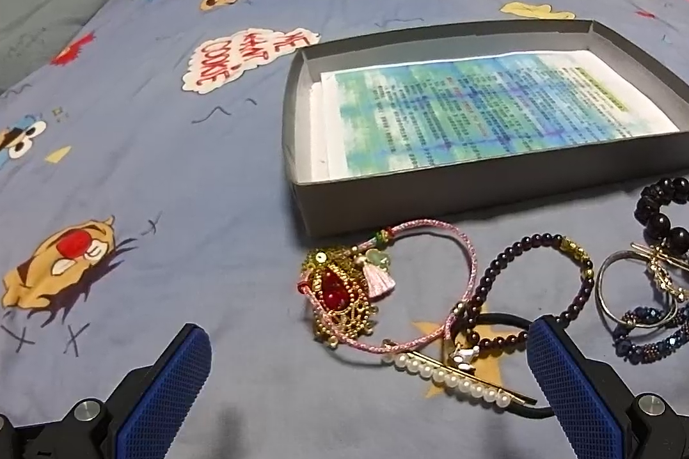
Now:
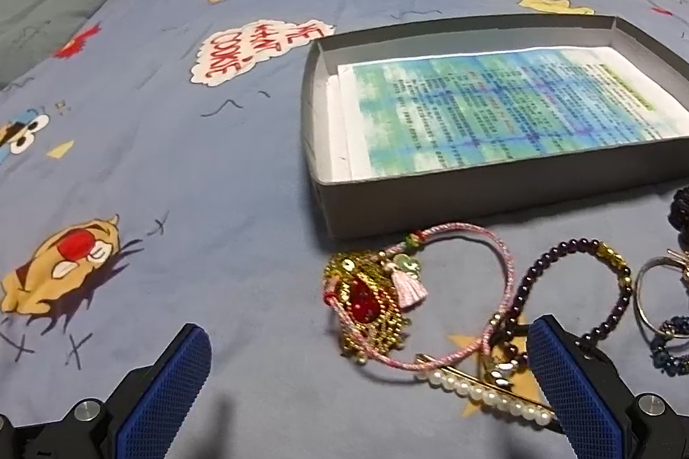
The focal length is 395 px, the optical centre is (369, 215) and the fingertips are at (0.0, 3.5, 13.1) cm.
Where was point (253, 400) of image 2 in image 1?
[236, 383]
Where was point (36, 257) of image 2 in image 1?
[36, 256]
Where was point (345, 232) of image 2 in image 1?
[322, 229]
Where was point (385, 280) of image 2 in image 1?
[356, 272]
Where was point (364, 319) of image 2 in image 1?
[336, 307]
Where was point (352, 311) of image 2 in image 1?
[324, 299]
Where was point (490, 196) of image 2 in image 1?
[457, 194]
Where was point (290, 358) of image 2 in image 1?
[268, 344]
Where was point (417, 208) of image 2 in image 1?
[388, 206]
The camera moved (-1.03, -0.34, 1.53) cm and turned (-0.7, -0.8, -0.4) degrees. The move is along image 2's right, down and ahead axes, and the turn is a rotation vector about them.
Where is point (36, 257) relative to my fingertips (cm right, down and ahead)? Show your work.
Match in image 1: (36, 256)
Lens distortion: too large to triangulate
Depth ~ 18.9 cm
Right of the camera ~ -21.9 cm
Down from the camera ~ 2.8 cm
From the fingertips = (right, down, depth) - fingertips = (-21.9, 2.8, 18.9) - (0.0, 3.5, 13.1) = (-21.9, -0.7, 5.8) cm
Would the fingertips close on that exact spot? no
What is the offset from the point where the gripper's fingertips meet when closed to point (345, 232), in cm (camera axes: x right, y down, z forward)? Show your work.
Match in image 1: (322, 229)
Lens distortion: too large to triangulate
Depth ~ 18.5 cm
Right of the camera = (x - centre x) * depth / focal length = (345 - 369) * 18.5 / 395 = -1.1 cm
Down from the camera = (y - centre y) * depth / focal length = (232 - 215) * 18.5 / 395 = 0.8 cm
From the fingertips = (right, down, depth) - fingertips = (-1.1, 0.8, 18.5) - (0.0, 3.5, 13.1) = (-1.1, -2.7, 5.4) cm
Would the fingertips close on that exact spot? no
